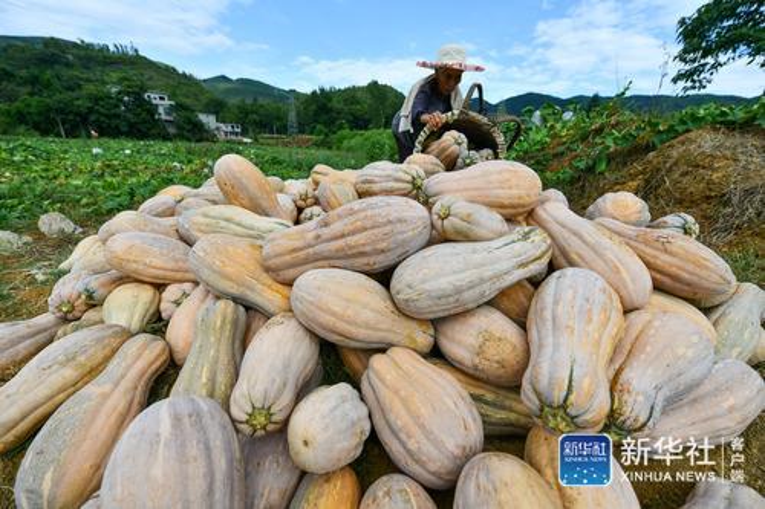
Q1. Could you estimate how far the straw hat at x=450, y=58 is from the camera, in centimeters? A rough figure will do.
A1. 275 cm.

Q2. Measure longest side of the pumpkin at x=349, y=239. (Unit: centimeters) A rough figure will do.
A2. 43 cm.

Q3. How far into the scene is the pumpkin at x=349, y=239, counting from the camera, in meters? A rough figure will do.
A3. 1.27 m.

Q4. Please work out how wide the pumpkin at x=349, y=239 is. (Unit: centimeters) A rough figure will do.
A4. 17 cm.

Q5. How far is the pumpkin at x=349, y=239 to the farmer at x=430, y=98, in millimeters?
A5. 1912 mm.

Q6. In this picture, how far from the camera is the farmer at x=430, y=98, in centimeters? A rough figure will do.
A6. 294 cm.

